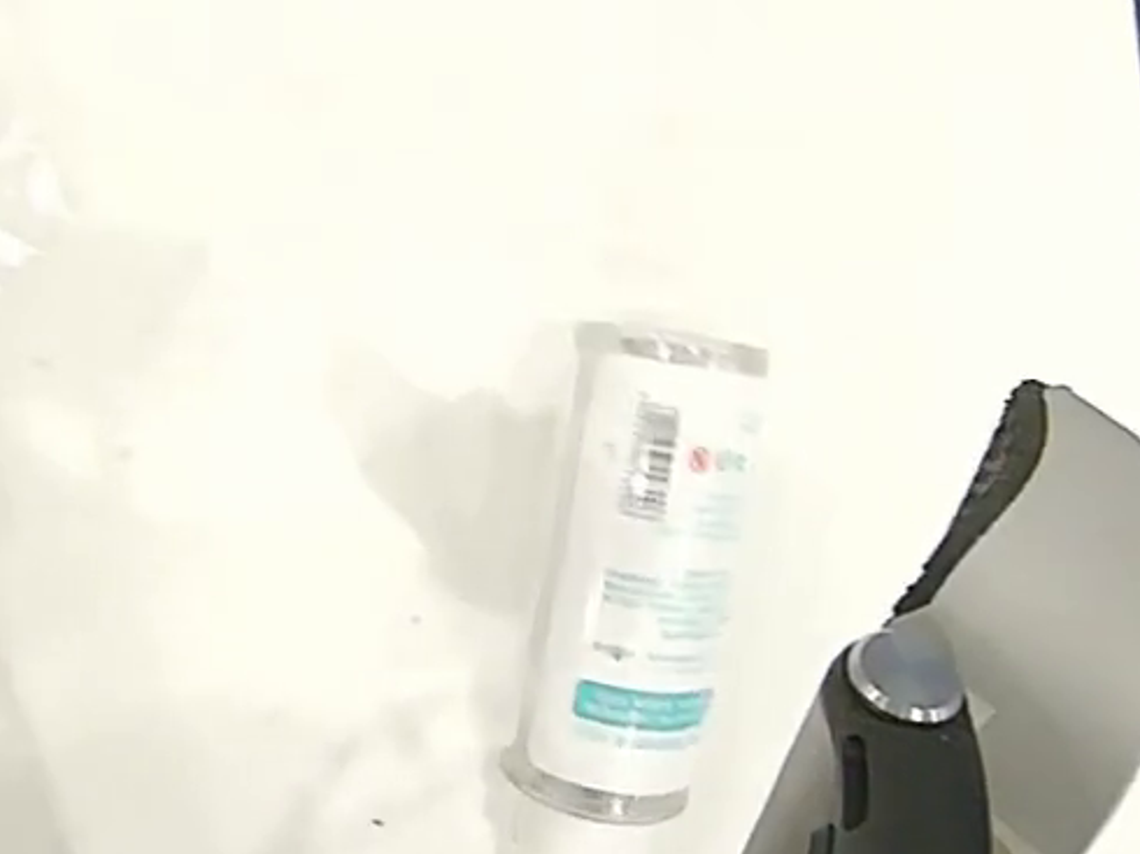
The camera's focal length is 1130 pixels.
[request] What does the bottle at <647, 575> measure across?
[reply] 3.6 cm
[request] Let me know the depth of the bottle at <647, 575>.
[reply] 20.8 cm
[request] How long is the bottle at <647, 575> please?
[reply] 9.4 cm
